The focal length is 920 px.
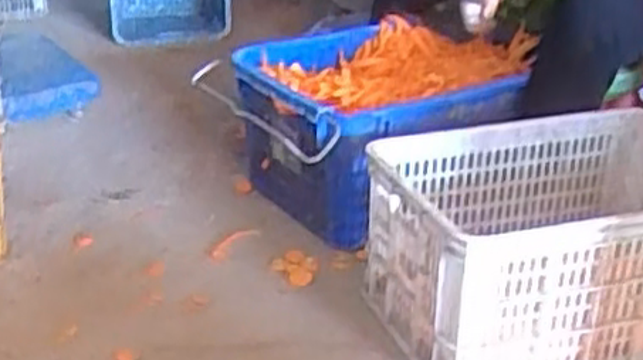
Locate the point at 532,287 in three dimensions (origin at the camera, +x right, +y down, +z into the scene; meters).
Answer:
(0.286, 0.147, 1.291)

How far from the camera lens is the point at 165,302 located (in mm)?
1586

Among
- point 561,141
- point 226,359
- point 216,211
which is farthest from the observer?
point 216,211

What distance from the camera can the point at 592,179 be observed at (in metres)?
1.658

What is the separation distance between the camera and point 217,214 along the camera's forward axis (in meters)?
1.776

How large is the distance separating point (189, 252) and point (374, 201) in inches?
16.03

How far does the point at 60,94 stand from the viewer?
2146mm

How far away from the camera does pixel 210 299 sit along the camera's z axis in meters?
1.579

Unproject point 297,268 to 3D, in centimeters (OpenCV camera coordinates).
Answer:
(-4.3, 15.7, 162.3)

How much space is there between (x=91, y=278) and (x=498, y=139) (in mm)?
751

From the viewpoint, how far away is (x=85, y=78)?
2.195 meters

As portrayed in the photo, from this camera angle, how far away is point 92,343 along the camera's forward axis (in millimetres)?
1457

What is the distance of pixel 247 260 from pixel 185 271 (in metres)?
0.117

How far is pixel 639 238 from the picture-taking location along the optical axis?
1.316 meters

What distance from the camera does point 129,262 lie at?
5.503ft

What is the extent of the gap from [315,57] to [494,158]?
48.6 centimetres

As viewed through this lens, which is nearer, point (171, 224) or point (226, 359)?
point (226, 359)

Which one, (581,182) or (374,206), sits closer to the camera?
(374,206)

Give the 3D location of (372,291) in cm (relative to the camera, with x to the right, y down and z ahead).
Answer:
(8.3, 18.4, 152.8)

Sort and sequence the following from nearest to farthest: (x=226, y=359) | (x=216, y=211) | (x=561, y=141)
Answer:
(x=226, y=359) → (x=561, y=141) → (x=216, y=211)

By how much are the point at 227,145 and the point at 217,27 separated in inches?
34.25

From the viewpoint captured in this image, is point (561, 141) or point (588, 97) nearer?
point (561, 141)

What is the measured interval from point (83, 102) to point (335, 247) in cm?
81.6
